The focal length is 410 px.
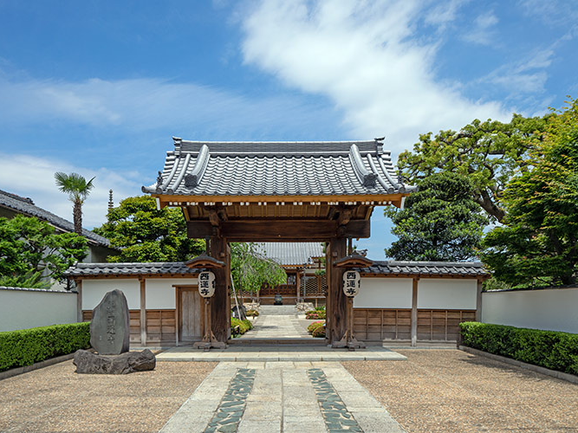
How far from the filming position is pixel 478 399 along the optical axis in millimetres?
5884

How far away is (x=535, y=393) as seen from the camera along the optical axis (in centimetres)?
630

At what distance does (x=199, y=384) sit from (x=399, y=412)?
3172 millimetres

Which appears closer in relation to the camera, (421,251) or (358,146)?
(358,146)

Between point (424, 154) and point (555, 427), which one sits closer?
point (555, 427)

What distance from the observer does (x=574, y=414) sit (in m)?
5.25

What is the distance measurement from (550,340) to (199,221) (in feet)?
26.4

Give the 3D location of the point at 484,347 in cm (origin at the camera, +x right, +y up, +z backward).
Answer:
(462, -310, -988)

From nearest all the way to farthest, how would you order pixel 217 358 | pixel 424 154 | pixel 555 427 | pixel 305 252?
1. pixel 555 427
2. pixel 217 358
3. pixel 424 154
4. pixel 305 252

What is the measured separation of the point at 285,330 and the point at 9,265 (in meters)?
9.81

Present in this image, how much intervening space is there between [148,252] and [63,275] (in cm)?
486

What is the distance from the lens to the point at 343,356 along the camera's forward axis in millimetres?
9181

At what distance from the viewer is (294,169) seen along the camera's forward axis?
11.3 meters

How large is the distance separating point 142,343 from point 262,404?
256 inches

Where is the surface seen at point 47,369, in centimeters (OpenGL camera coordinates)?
(-486, -307, -818)

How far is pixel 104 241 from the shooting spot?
1758 centimetres

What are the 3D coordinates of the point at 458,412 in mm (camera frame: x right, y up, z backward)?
(2131, -2465, -5245)

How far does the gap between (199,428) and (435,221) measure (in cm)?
1286

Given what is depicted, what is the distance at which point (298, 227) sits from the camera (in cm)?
1090

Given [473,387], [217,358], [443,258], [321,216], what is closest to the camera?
[473,387]

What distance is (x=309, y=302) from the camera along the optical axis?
31.1m

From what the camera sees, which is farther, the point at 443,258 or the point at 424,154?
the point at 424,154

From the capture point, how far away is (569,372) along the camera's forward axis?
285 inches
